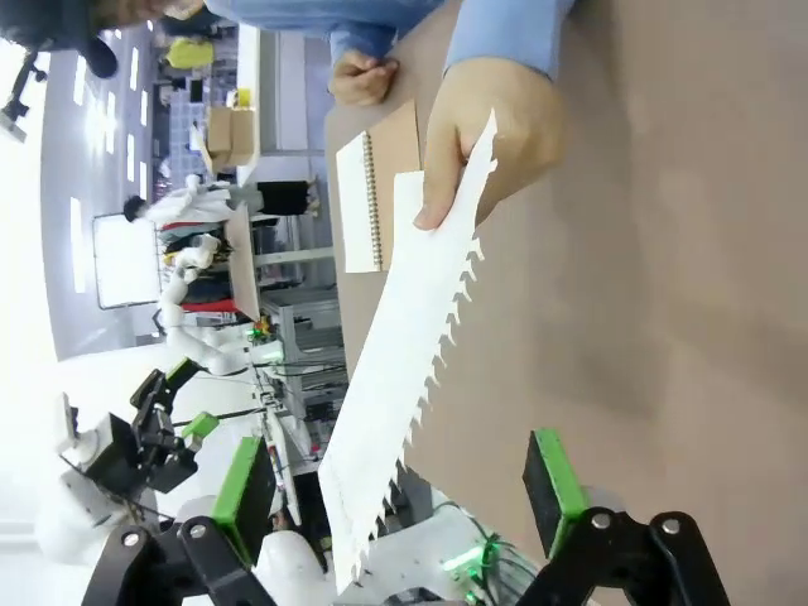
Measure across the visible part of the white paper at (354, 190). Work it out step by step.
Actual size ≈ 20.8 cm
Endpoints: (350, 141), (361, 271)
Apparent size = sqrt((361 - 350)^2 + (271 - 141)^2) = 130 px
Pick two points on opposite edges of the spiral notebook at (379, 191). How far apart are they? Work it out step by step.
Actual size ≈ 20.5 cm
Endpoints: (376, 126), (383, 269)
Apparent size = sqrt((383 - 376)^2 + (269 - 126)^2) = 143 px
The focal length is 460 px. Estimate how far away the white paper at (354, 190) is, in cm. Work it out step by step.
Depth = focal length * actual size / apparent size = 460 * 20.8 / 130 = 73.6 cm
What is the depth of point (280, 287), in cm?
431.5
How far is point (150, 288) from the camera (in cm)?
416.9
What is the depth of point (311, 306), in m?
2.531
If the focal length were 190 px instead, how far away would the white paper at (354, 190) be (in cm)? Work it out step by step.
Depth = focal length * actual size / apparent size = 190 * 20.8 / 130 = 30.4 cm
